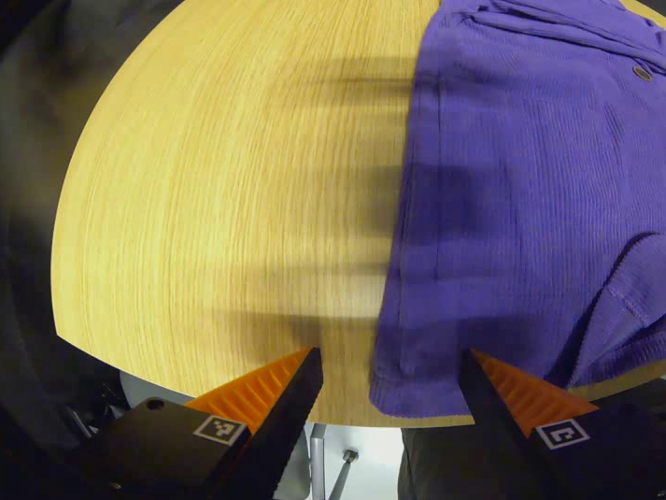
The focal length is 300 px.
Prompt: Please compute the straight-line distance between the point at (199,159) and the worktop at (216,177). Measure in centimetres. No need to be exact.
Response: roughly 3 cm

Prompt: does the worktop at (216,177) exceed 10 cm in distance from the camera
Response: yes

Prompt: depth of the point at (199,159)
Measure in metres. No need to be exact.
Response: roughly 0.20 m

